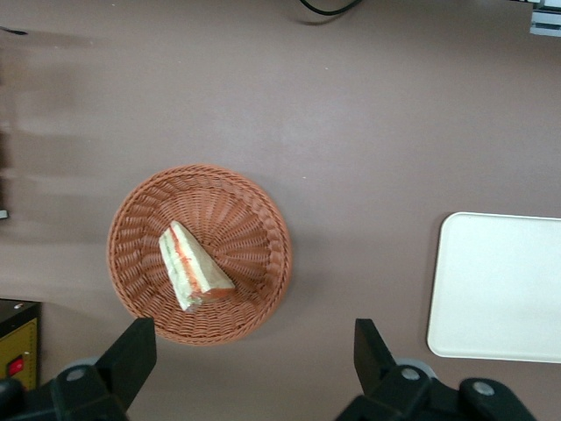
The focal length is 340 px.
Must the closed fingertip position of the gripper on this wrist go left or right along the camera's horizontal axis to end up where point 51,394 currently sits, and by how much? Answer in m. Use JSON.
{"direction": "left", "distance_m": 0.055}

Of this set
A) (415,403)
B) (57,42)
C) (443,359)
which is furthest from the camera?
(443,359)

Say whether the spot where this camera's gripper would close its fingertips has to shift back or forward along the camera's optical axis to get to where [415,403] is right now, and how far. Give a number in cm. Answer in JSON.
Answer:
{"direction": "back", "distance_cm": 7.3}

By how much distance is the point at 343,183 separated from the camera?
1.906ft

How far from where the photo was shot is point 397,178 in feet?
1.906

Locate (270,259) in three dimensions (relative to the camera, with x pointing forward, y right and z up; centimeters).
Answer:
(57.5, -2.1, -7.4)

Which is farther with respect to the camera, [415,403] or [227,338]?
[227,338]

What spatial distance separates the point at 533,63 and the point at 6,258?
95.5cm

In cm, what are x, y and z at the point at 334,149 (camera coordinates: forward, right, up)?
(57.4, 8.7, 11.0)

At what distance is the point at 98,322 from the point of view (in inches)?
23.77

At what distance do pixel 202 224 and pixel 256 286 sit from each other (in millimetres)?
140

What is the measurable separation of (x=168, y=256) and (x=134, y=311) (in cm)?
11.4

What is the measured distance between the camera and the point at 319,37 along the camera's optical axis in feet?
1.814

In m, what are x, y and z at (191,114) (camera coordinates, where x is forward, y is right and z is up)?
(0.564, -0.152, 0.167)

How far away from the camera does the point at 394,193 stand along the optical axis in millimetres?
584

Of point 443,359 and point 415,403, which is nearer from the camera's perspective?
point 415,403

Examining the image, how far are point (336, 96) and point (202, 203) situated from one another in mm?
284

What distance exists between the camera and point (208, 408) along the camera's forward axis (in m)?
0.625

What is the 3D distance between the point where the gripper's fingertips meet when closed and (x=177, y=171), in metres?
0.405

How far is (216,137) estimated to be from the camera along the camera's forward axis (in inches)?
22.39

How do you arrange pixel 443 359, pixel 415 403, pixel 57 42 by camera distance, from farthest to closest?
pixel 443 359 → pixel 57 42 → pixel 415 403

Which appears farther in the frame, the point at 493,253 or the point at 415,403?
the point at 493,253

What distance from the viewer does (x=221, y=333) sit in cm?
55.8

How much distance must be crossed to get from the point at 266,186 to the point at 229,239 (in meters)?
0.109

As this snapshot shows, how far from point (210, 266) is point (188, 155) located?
0.190m

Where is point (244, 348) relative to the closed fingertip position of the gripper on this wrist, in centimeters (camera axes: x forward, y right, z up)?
(44.9, -5.8, -18.9)

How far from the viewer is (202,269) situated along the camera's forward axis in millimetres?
490
